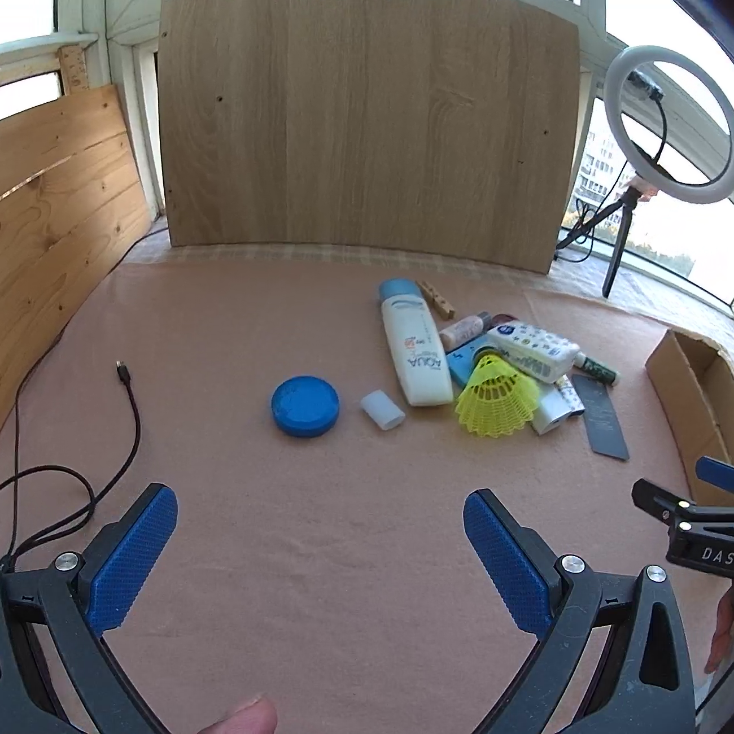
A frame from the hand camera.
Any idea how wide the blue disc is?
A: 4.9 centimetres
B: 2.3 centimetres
A
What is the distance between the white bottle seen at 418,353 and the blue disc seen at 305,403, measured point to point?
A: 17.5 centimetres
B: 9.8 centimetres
B
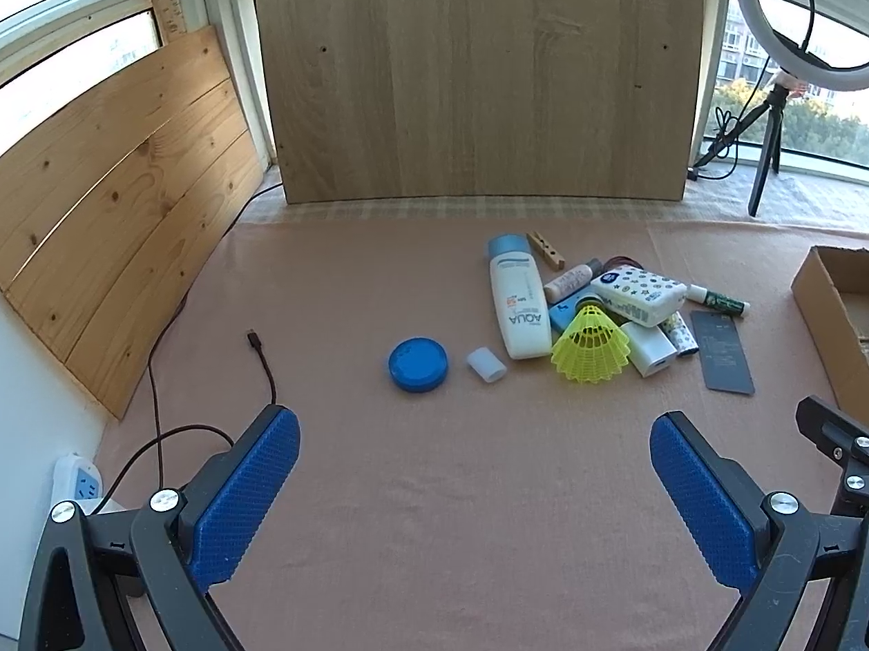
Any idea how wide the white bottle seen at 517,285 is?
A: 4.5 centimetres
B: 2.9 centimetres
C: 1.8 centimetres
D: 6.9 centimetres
A
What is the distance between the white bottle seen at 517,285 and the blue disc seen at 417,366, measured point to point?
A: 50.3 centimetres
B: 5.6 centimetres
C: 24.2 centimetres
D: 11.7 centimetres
D
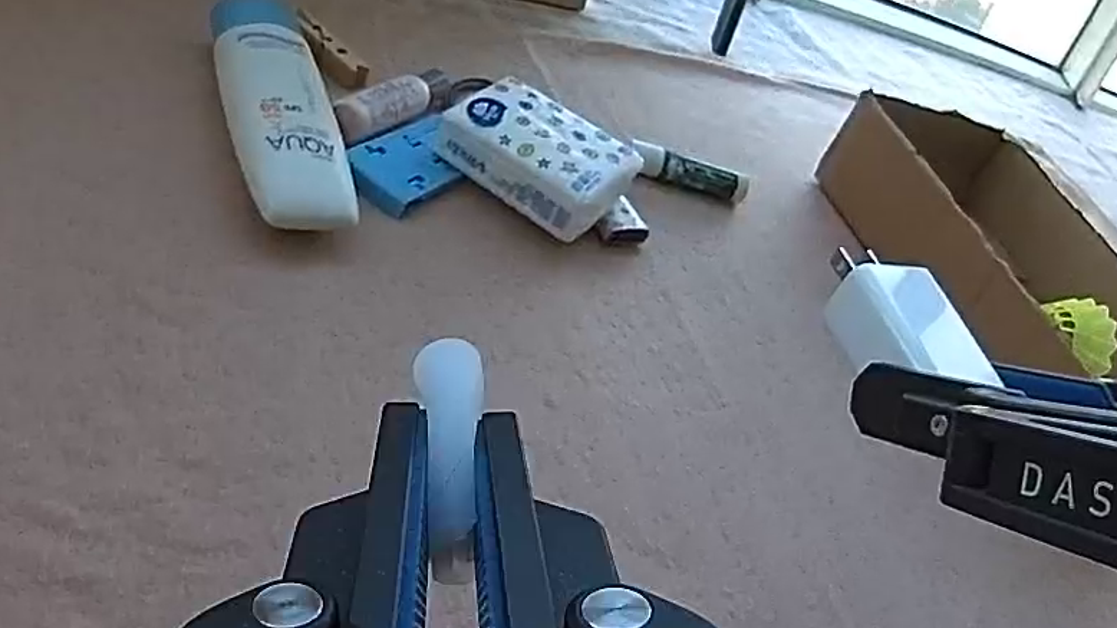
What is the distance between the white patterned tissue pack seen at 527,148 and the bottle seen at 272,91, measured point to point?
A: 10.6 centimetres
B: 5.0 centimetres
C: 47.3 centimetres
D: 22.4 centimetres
A
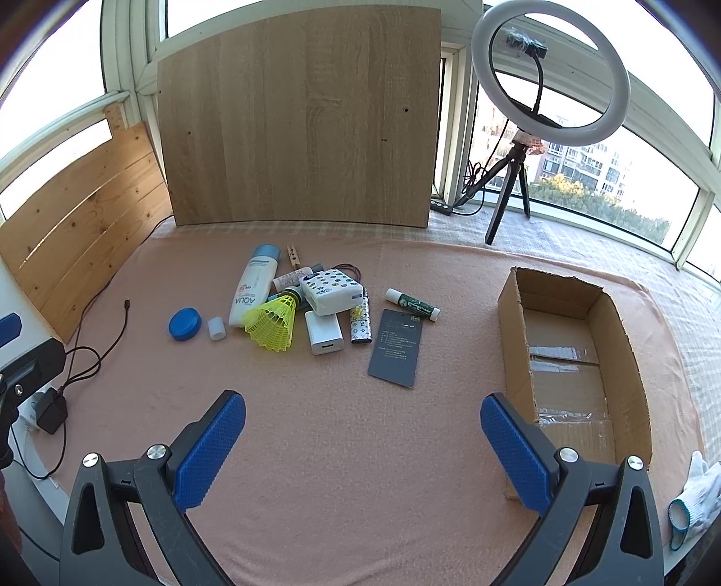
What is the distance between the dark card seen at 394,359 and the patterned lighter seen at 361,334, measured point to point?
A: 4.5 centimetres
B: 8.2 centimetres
A
